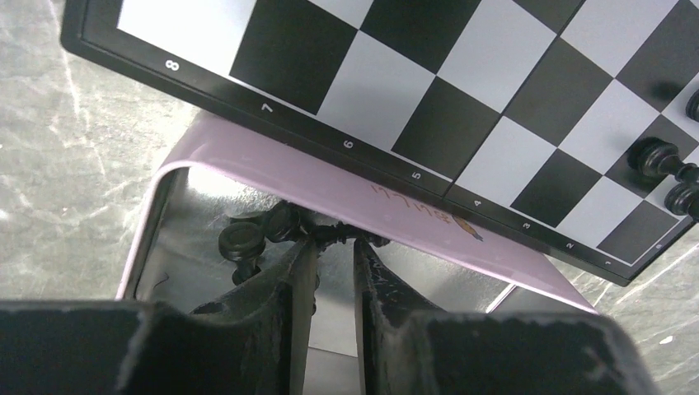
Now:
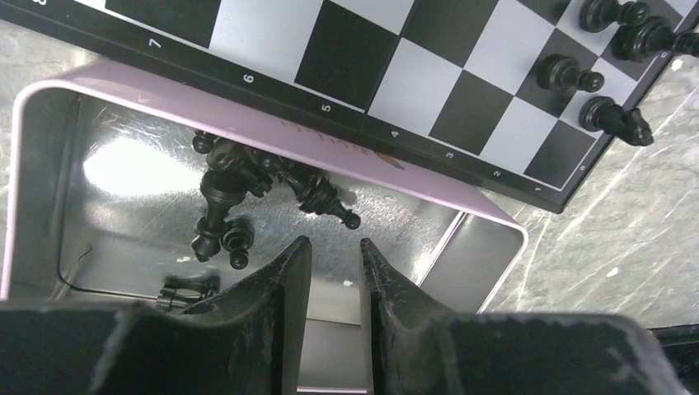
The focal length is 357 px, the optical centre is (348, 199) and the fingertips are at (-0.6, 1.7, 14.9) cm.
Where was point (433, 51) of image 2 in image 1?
[531, 130]
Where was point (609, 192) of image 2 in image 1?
[679, 263]
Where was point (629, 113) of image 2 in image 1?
out of view
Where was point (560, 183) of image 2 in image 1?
[632, 258]
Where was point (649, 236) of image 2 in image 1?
out of view
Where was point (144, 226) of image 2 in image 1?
[219, 263]
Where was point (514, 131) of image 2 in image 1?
[596, 207]
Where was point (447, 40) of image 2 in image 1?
[546, 121]
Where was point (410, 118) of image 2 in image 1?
[495, 189]
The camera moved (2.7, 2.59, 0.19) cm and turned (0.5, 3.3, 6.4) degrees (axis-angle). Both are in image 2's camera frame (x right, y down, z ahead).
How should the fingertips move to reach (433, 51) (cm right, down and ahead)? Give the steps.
Same point in image 1: (531, 130)
Lens distortion: small
Corrected for the turn = (531, 130) rotated by (-0.5, -3.3, -6.4) degrees = (497, 117)
Disparity in y = 117 - 51 = 66 px
Pixels from centre = 117 - 199 = -82 px
Depth = (focal length × move down - pixels from centre × move ahead) / disparity = (357 × 2.59 - (-82) × 0.19) / 66 = (924.63 - (-15.58)) / 66 = 940.21 / 66 = 14.2 cm
Right of the camera = (x - centre x) × depth / focal length = (433 - 348) × 14.2 / 357 = 3.4 cm
Down from the camera = (y - centre y) × depth / focal length = (51 - 199) × 14.2 / 357 = -5.9 cm
From the fingertips = (right, down, depth) - fingertips = (3.4, -5.9, 14.2) - (-0.6, 1.7, 14.9) = (4.0, -7.6, -0.7) cm
If I closed now, would that point be between the fingertips? no
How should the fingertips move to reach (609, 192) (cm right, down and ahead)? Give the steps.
Same point in image 1: (679, 263)
Lens distortion: small
Corrected for the turn = (679, 263) rotated by (-0.5, -3.3, -6.4) degrees = (648, 229)
Disparity in x = 648 - 609 = 39 px
Pixels from centre = 648 - 348 = 300 px
Depth = (focal length × move right - pixels from centre × move ahead) / disparity = (357 × 2.7 - 300 × 0.19) / 39 = (963.9 - 57) / 39 = 906.9 / 39 = 23.3 cm
Right of the camera ≈ 17.3 cm
Down from the camera ≈ -0.4 cm
From the fingertips = (right, down, depth) - fingertips = (17.3, -0.4, 23.3) - (-0.6, 1.7, 14.9) = (17.9, -2.1, 8.4) cm
If I closed now, would that point be between the fingertips? no
